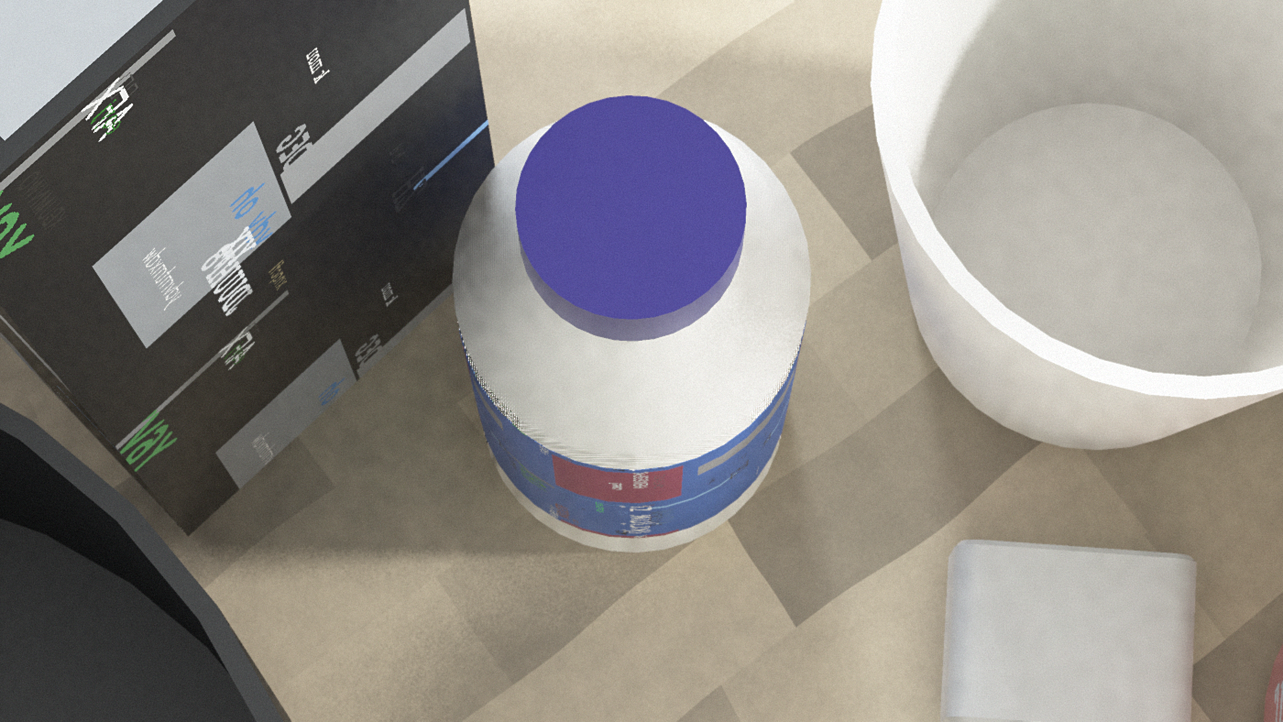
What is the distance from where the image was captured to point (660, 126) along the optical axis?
0.441 metres

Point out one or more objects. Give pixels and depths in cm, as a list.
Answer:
- bottle (631, 322): 43.7 cm

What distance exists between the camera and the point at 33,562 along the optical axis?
553 millimetres

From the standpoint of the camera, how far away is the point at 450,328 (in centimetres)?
56.5

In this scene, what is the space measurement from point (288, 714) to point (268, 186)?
13.9cm

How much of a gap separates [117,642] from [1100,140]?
0.183m

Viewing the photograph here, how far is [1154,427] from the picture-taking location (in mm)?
510

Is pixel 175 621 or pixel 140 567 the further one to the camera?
pixel 175 621

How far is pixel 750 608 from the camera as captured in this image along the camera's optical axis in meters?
0.555

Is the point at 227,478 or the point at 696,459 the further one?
the point at 227,478

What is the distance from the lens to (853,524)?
558mm

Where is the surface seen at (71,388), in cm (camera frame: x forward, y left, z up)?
(44.1, 7.4, -0.4)

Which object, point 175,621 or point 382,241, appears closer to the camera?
point 382,241

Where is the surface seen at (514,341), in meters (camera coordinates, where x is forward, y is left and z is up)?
(0.463, 0.017, 0.003)

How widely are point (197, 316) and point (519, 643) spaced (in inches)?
4.52

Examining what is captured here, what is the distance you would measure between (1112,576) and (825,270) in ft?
0.238

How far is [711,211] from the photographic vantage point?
1.438ft

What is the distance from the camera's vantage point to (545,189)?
0.439 m
